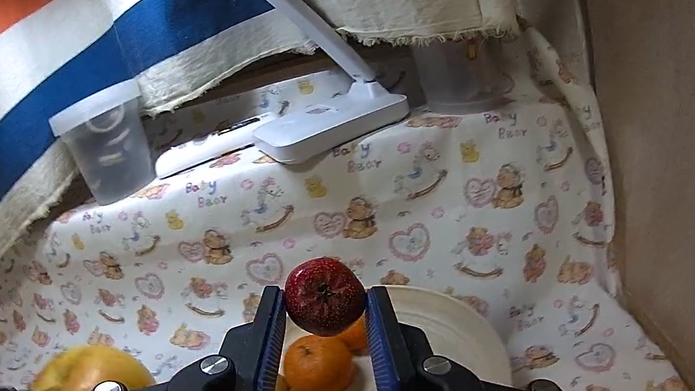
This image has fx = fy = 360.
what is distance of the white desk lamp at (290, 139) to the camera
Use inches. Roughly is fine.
Approximately 11 in.
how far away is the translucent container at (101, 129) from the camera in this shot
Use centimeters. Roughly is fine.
Approximately 29 cm.
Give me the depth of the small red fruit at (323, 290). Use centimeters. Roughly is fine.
Approximately 12 cm.
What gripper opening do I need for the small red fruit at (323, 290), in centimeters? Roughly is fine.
Approximately 3 cm.
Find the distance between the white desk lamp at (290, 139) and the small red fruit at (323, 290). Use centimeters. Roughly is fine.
Approximately 18 cm.
